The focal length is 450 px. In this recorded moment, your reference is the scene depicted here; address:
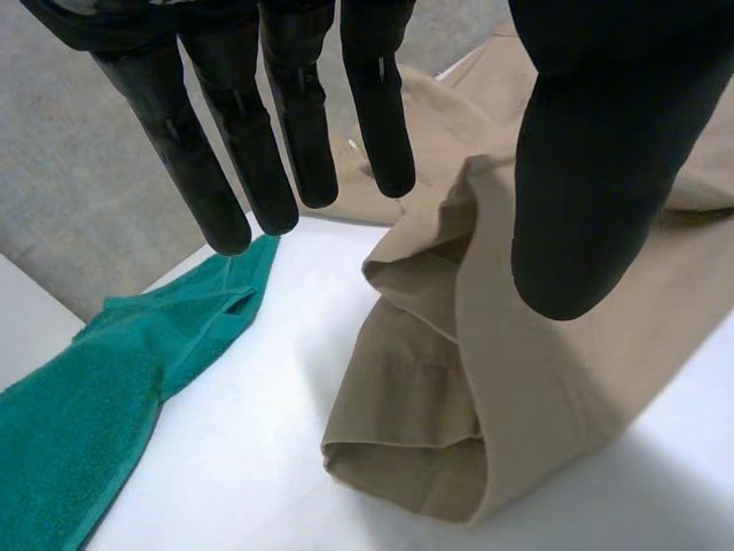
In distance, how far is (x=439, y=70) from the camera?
688 millimetres

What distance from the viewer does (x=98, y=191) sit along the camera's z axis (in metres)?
0.611

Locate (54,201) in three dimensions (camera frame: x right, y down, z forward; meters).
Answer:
(-0.422, -0.105, 0.601)

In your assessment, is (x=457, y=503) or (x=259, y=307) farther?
(x=259, y=307)

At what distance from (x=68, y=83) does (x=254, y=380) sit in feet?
1.676

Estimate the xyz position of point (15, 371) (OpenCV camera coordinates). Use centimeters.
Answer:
(-37.7, 9.8, 47.6)

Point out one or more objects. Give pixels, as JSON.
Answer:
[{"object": "trousers", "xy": [539, 403]}]

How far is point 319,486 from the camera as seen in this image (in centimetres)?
19.2

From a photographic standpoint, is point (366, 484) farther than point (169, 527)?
No

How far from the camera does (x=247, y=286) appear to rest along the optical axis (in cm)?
38.6

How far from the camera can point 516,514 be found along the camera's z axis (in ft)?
0.476

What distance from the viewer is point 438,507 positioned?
15.6 cm

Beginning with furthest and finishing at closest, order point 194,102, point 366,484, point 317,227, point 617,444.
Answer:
point 194,102 → point 317,227 → point 366,484 → point 617,444

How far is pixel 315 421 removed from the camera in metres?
0.225

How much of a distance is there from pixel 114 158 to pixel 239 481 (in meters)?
0.541

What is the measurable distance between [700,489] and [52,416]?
36.4 cm

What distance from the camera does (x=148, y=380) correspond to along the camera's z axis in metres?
0.321
